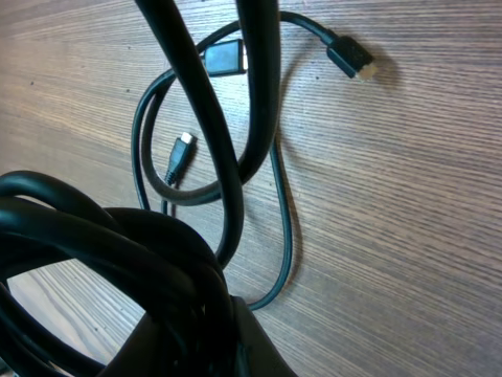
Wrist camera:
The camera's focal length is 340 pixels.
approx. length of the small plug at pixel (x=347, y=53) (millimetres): 30
